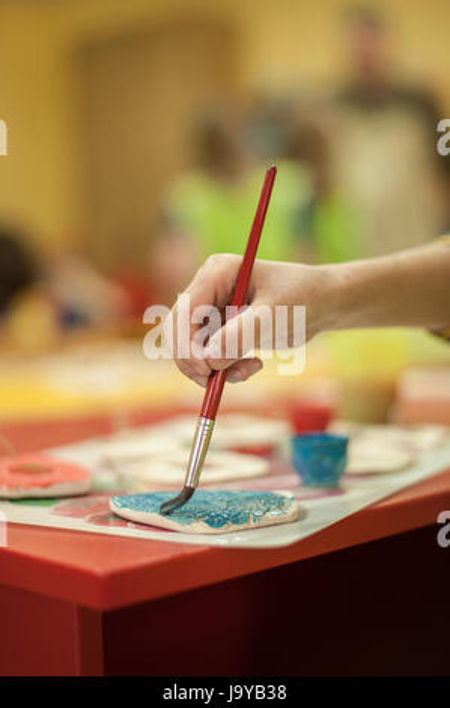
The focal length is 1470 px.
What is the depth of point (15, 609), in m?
0.794
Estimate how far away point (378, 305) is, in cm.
95.7
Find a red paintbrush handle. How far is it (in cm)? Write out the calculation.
Pixel: (240, 288)
Edge pixels: (209, 418), (273, 167)
Size in the image = sqrt((273 - 209)^2 + (418 - 167)^2) = 259 px
Physical size ≈ 14.8 cm
Distance from the camera = focal length * physical size / size in the image = 1470 * 14.8 / 259 = 84.0 cm
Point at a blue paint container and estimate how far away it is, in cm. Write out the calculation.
Pixel: (319, 458)
Edge pixels: (292, 436), (340, 476)
Size in the image = sqrt((340 - 292)^2 + (476 - 436)^2) = 62 px
Physical size ≈ 4.0 cm
Distance from the camera = focal length * physical size / size in the image = 1470 * 4.0 / 62 = 94.8 cm
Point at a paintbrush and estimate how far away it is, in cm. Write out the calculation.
Pixel: (220, 374)
Edge pixels: (169, 512), (274, 169)
Size in the image = sqrt((274 - 169)^2 + (512 - 169)^2) = 359 px
Physical size ≈ 20.4 cm
Distance from the camera = focal length * physical size / size in the image = 1470 * 20.4 / 359 = 83.5 cm
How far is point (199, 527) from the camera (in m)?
0.806
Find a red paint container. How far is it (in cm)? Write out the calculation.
Pixel: (309, 416)
Edge pixels: (289, 416), (331, 416)
Size in the image = 331 - 289 = 42 px
Physical size ≈ 3.2 cm
Distance from the camera = focal length * physical size / size in the image = 1470 * 3.2 / 42 = 112.0 cm
